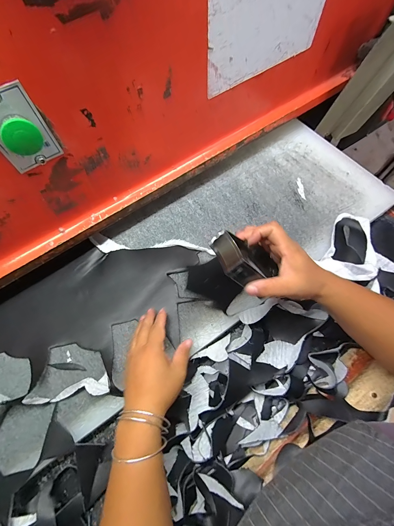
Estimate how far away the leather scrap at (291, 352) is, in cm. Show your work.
Edge pixels: (256, 361), (322, 323)
Real span ≈ 12.8 cm
Span in the image = sqrt((322 - 256)^2 + (361 - 323)^2) = 76 px
Focal length ≈ 240 px
Distance from the camera = focal length * real span / span in the image = 240 * 12.8 / 76 = 40.4 cm
